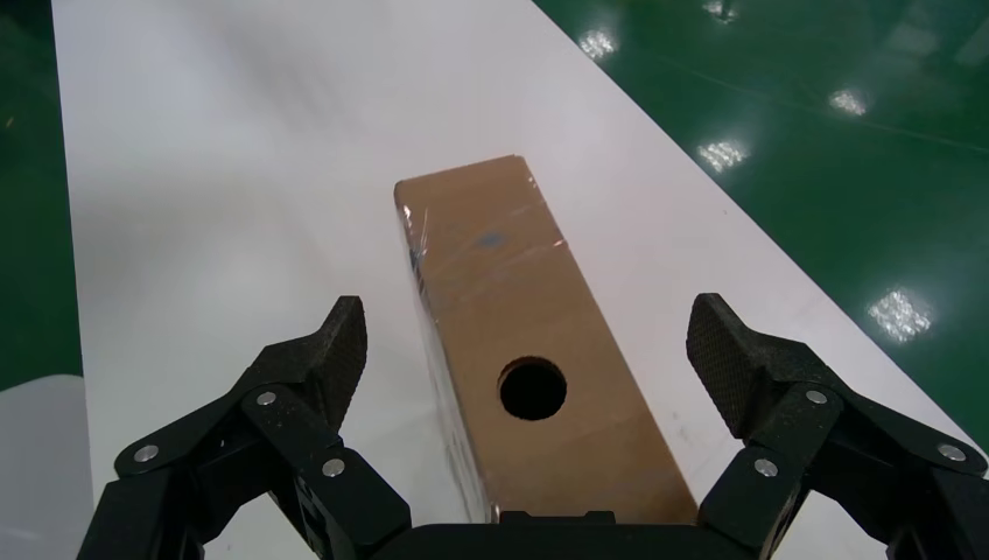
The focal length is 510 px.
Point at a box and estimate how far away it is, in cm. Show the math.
Position in the image: (514, 268)
Opposite edges: (457, 394), (605, 322)
Span in the image = √((605 - 457)² + (394 - 322)²) = 165 px
Real span ≈ 4.9 cm
Depth = focal length × real span / span in the image = 510 × 4.9 / 165 = 15.1 cm
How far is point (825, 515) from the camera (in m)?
0.34
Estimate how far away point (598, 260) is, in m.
0.45
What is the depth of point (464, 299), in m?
0.16
